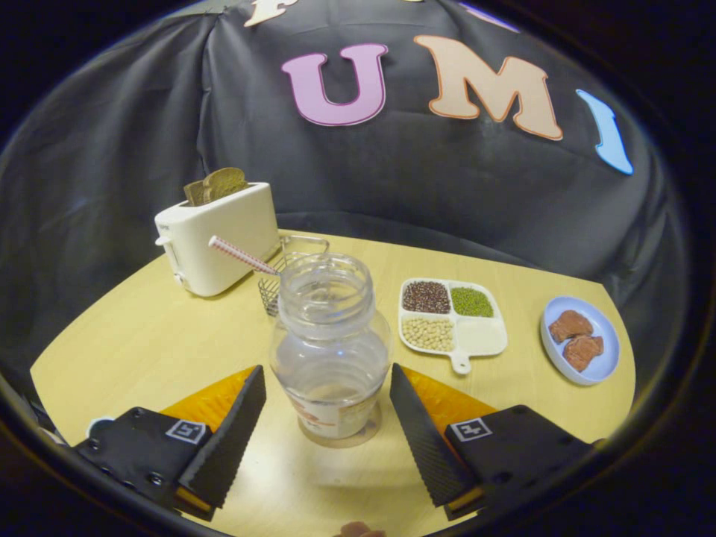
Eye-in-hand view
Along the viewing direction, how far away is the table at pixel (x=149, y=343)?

25.5 cm

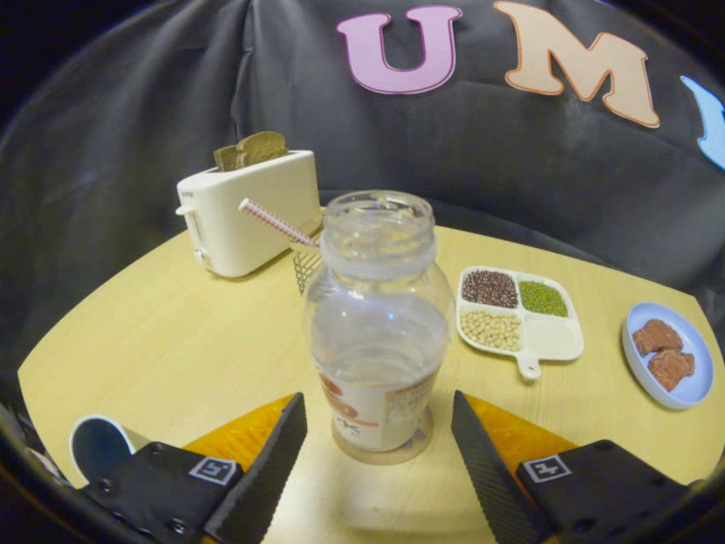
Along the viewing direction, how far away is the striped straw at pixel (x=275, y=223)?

24.5 cm

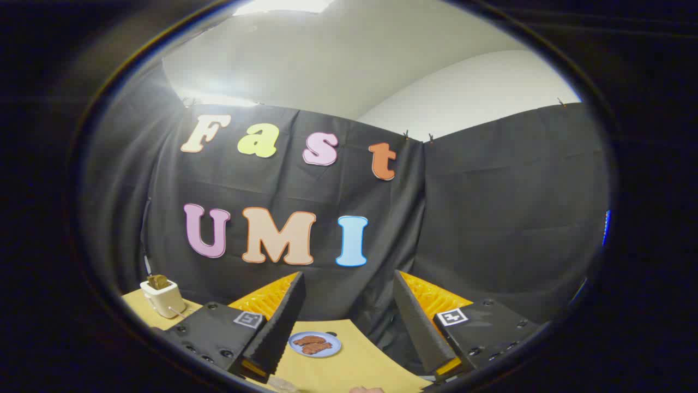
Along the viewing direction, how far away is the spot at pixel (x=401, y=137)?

104.3 cm

